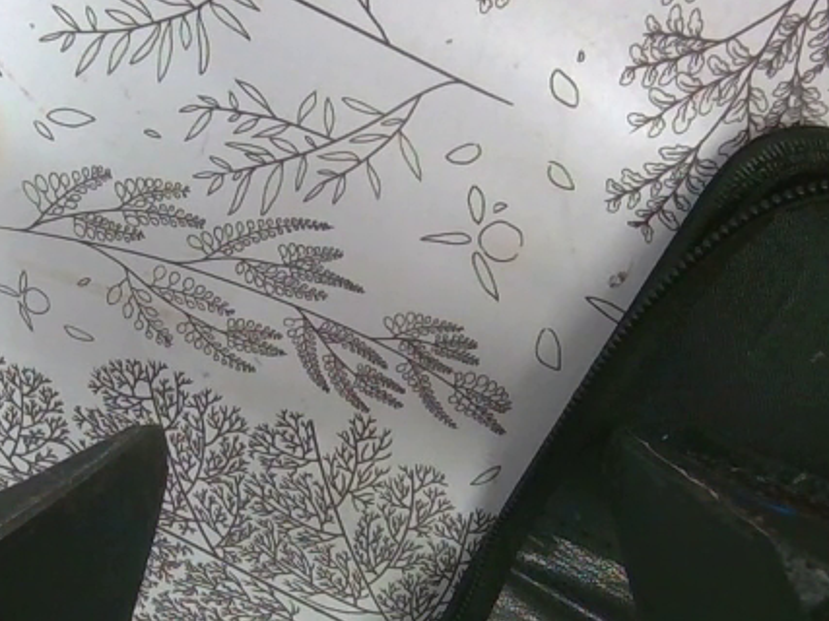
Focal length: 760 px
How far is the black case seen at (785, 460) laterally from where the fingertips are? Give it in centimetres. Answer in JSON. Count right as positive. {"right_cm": 7.8}
